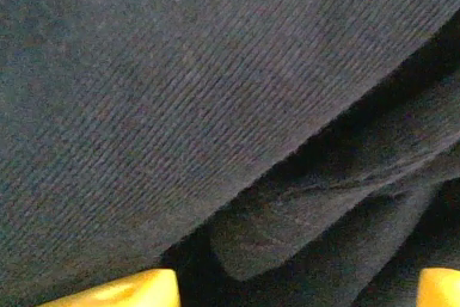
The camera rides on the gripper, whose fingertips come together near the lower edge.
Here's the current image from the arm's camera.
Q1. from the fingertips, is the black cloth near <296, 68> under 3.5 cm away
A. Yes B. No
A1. B.

